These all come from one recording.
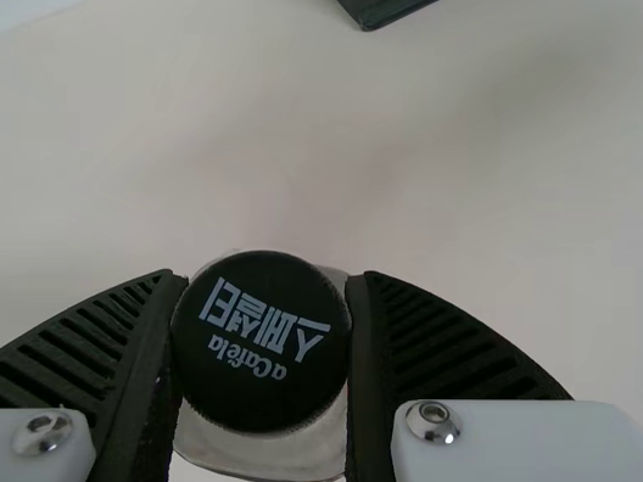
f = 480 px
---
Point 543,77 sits 39.1 cm from the camera.
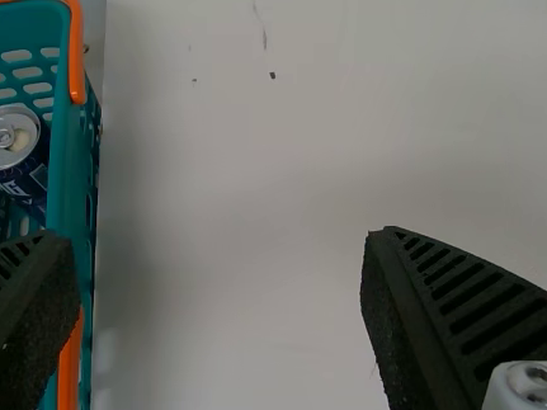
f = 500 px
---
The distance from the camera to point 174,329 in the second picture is 28.9 cm.
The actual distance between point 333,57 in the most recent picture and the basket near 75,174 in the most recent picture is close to 20.1 cm.
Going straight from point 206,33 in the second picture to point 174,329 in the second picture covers 22.8 cm.
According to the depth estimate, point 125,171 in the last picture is 33.6 cm from the camera.
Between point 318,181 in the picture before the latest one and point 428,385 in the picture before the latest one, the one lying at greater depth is point 318,181 in the picture before the latest one.
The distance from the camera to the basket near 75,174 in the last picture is 28.4 cm.
